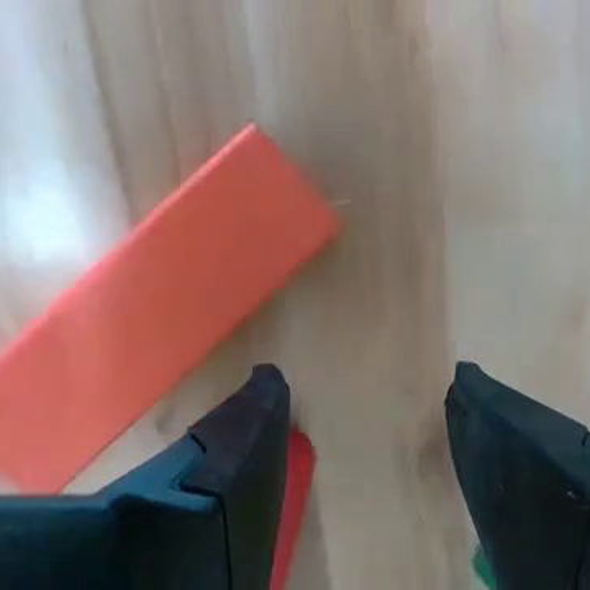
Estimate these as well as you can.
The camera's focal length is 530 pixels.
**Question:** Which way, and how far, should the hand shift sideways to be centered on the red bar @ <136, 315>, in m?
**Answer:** Maybe 0.047 metres to the left.

